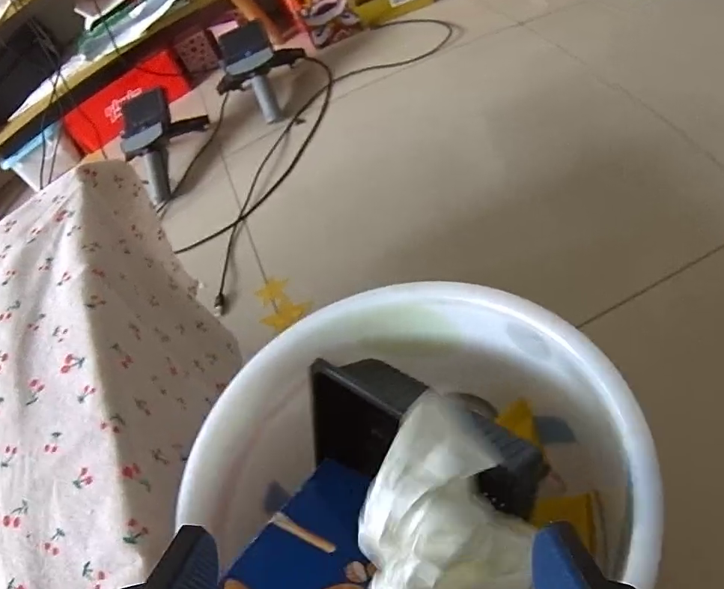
Tell me by how much the black box at pixel (353,415) is farther from the camera than the white bin at pixel (637,443).
(1) 6.4cm
(2) 12.7cm
1
Tell me by how much the spot at (713,138) is farther from the camera than the blue box at pixel (294,563).
(1) 21.2cm
(2) 44.3cm
(3) 30.7cm
2
Tell me by how much the spot at (25,103) is farther from the camera than the spot at (159,323).
(1) 107.9cm
(2) 57.7cm
(3) 30.9cm
(4) 16.5cm
2
Tell me by how much the spot at (151,110) is farther from the camera than the table at pixel (1,399).
(1) 575.3cm
(2) 268.6cm
(3) 58.6cm
(4) 125.4cm
3
Tell me by how much the spot at (120,197) is farther from the camera than the spot at (272,414).
(1) 17.5cm
(2) 25.5cm
(3) 37.2cm
1
From this vantage point, how far off is the spot at (327,264)?
(1) 297.5cm
(2) 140.5cm
(3) 66.4cm
(4) 31.3cm
3
What is the Euclidean distance between the table at pixel (1,399) and the blue box at pixel (294,563)?
(1) 64.2cm
(2) 21.4cm
(3) 37.1cm
2
